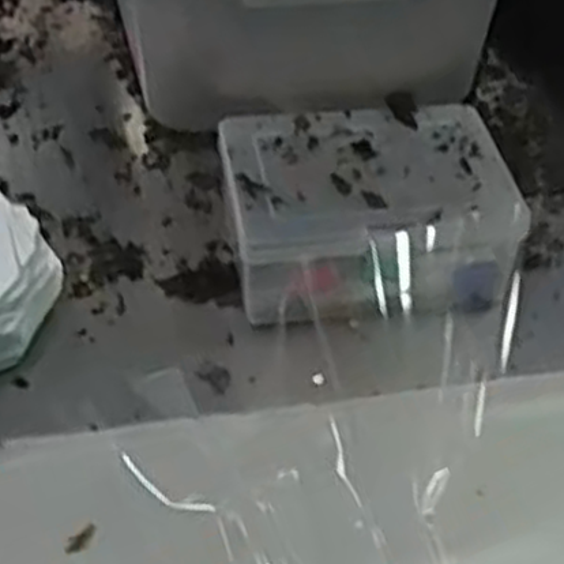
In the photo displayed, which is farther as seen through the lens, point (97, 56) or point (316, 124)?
point (97, 56)

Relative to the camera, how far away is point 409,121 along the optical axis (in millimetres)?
688

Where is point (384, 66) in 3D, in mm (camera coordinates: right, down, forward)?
(80, -169, 817)

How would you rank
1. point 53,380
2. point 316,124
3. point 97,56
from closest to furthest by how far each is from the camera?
point 53,380 < point 316,124 < point 97,56

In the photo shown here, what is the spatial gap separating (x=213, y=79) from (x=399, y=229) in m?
0.245

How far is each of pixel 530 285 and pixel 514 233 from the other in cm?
4.3

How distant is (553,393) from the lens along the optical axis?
626 mm

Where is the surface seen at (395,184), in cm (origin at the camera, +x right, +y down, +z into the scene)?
(7.1, -6.1, 65.4)

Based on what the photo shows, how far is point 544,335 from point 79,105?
397 mm

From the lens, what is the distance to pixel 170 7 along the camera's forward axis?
0.721 meters

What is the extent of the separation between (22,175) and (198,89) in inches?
5.77

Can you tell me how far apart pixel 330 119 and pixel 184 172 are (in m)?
0.130

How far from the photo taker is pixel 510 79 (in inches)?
34.93

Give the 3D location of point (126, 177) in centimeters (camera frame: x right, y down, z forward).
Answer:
(-11.1, -7.5, 76.7)

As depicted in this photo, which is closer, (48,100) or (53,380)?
(53,380)

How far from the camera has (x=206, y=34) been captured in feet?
2.439

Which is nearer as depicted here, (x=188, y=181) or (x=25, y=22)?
(x=188, y=181)

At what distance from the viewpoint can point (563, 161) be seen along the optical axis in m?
0.804

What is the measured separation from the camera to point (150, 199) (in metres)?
0.748

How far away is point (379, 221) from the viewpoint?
62.4 cm

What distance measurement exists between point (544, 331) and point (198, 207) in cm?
25.0

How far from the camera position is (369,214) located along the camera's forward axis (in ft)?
2.052

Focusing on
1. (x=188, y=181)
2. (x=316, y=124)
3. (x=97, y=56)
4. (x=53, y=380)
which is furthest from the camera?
(x=97, y=56)
